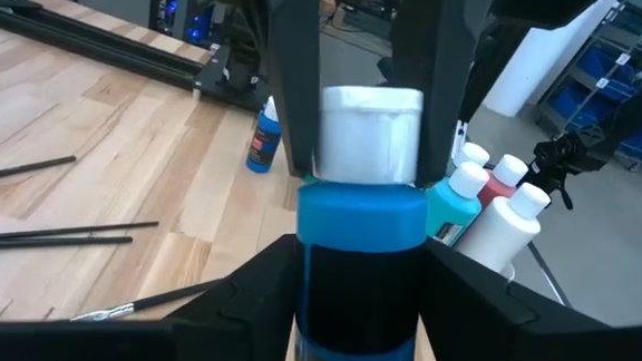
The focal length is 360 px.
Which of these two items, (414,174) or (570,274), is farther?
(570,274)

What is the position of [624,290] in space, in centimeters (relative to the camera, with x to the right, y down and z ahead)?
(186.3, 67.3, 213.5)

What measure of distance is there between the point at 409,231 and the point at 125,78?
579 millimetres

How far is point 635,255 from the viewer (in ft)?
8.404

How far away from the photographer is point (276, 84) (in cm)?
8.9

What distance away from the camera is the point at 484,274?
0.253 ft

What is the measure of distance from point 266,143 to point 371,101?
0.384m

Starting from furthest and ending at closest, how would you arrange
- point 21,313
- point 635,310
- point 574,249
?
point 574,249, point 635,310, point 21,313

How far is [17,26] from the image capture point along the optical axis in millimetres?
530

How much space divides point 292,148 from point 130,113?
18.69 inches

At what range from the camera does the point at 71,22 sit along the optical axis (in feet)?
1.878

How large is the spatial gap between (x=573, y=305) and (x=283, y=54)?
7.582 feet

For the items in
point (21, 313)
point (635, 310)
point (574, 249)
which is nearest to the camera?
point (21, 313)

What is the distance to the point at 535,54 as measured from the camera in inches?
133.60

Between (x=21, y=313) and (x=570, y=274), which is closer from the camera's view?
(x=21, y=313)

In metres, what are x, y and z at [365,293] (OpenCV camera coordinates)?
(0.010, 0.026, 0.082)

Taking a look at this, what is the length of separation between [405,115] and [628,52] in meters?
4.667

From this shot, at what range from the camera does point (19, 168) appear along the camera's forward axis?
1.139 ft

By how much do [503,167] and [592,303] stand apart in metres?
2.143

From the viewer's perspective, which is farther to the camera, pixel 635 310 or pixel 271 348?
pixel 635 310

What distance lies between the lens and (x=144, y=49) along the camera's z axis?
0.601 metres

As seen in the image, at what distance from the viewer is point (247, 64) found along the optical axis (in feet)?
1.837

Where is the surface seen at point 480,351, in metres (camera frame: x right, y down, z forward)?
(0.031, 0.033, 0.067)
